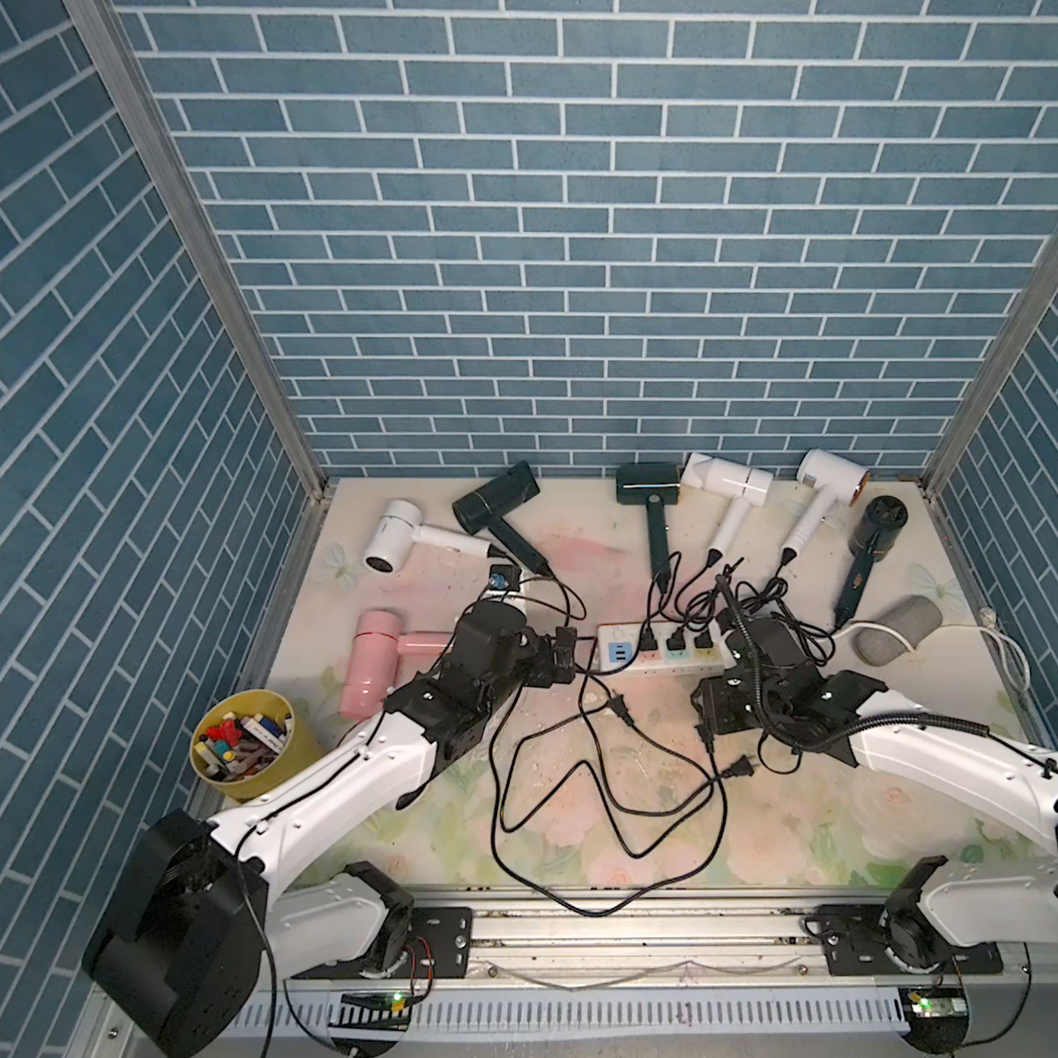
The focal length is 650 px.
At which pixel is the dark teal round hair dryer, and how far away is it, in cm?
(874, 538), 107.3 cm
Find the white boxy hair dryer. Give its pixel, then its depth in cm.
(727, 525), 112.9 cm
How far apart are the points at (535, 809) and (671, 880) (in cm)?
19.2
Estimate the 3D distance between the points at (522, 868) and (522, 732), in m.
0.176
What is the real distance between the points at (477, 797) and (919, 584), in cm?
79.0
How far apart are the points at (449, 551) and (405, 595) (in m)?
0.102
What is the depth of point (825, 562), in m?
1.120
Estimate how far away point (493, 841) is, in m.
0.828
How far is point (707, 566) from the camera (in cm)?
109.4
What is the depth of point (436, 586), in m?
1.092
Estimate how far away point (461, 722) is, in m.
0.603
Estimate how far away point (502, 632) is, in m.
0.634
